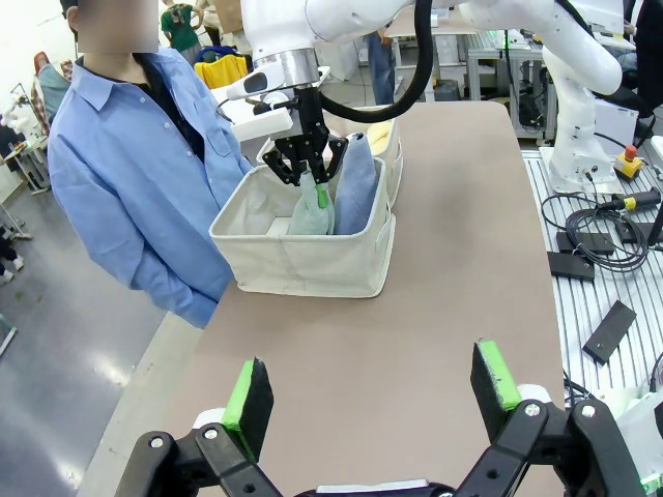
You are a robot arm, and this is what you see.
200cm: is the point at (351, 97) farther than that from the camera? Answer yes or no. -> yes
How far are the point at (506, 132) and the point at (351, 97) from each other? -> 314.8cm
What is the distance between the camera and the point at (94, 280)? -> 243.0cm
How far back from the lens is the point at (98, 377)? -> 176.9cm
Taking depth into account, what's the distance between the point at (362, 461) and the point at (98, 377)? -> 194.9cm
Which one is more distant from the lens: the point at (506, 132) or the point at (362, 461)? -> the point at (506, 132)
